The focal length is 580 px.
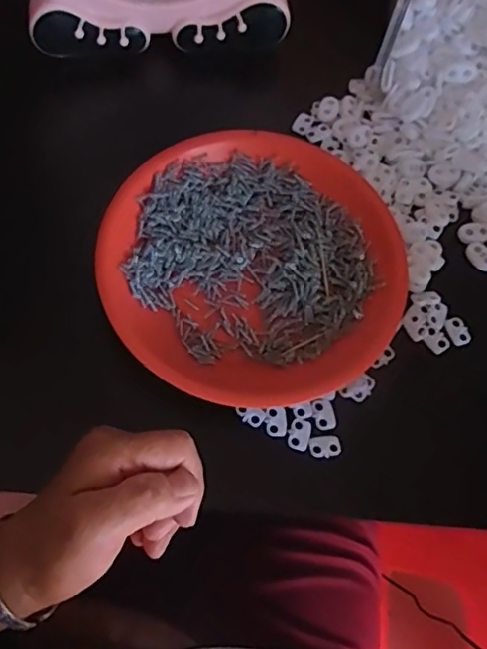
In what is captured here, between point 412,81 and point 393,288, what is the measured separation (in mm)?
165

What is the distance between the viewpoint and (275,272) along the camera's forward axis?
1.289 feet

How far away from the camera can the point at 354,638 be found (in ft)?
1.54

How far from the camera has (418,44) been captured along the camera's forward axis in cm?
43.4

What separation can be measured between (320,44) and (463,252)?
0.852 ft

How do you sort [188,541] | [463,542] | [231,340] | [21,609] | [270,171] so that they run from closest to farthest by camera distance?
[21,609] → [231,340] → [270,171] → [188,541] → [463,542]

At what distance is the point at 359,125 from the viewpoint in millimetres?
444

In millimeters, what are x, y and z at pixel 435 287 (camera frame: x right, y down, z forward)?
(128, -25, 409)

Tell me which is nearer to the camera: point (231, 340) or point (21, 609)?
point (21, 609)

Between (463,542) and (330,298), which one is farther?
(463,542)

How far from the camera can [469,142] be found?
0.43 metres

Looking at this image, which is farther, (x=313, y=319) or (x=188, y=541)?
(x=188, y=541)

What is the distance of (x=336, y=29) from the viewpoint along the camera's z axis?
543 millimetres

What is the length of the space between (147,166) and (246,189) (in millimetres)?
72

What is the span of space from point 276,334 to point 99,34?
268mm

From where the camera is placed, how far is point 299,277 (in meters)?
0.39

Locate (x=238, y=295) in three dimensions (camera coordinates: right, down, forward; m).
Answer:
(-0.005, -0.019, 0.387)

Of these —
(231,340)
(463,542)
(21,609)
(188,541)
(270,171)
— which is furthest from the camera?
(463,542)

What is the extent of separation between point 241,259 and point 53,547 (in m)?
0.22

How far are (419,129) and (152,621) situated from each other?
0.41m

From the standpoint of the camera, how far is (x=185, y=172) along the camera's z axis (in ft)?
1.32

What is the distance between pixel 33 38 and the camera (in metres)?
0.42

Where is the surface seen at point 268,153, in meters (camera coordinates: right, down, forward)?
(0.015, -0.122, 0.415)
